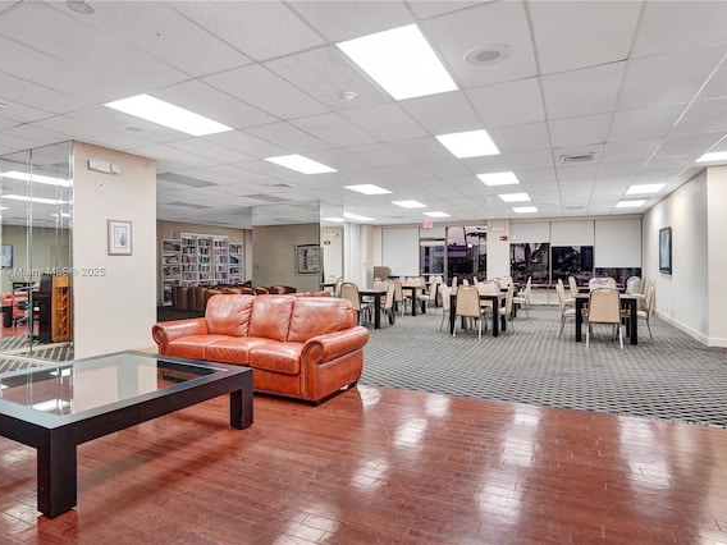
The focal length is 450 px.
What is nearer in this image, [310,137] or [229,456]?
[229,456]

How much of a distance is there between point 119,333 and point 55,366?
87.9 inches

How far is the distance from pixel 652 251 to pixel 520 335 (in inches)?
222

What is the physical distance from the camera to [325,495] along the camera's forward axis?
2310 mm

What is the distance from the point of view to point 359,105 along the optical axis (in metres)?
4.11

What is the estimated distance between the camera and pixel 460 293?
7.92 m

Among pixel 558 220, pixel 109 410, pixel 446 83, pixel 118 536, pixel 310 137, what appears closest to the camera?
pixel 118 536

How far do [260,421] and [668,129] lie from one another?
16.7 ft

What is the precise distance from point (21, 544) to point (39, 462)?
342mm

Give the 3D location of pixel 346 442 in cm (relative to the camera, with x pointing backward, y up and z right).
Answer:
(-304, -115, -12)

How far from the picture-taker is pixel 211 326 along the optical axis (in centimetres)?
496

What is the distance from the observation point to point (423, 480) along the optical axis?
2.50m

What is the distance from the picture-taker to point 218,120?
14.8 ft

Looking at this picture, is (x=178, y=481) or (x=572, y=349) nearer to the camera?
(x=178, y=481)

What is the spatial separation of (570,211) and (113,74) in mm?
11420

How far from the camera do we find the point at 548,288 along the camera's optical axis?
13860mm

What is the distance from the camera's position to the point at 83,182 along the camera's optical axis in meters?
5.28

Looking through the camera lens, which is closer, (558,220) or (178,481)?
(178,481)

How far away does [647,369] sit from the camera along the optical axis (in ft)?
17.5

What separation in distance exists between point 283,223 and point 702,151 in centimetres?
941

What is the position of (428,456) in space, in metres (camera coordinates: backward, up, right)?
(-2.83, -1.16, 0.41)

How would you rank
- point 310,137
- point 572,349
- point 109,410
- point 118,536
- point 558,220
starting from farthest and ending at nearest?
point 558,220, point 572,349, point 310,137, point 109,410, point 118,536

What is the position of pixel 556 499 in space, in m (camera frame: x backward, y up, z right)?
(-2.31, -1.16, 0.98)
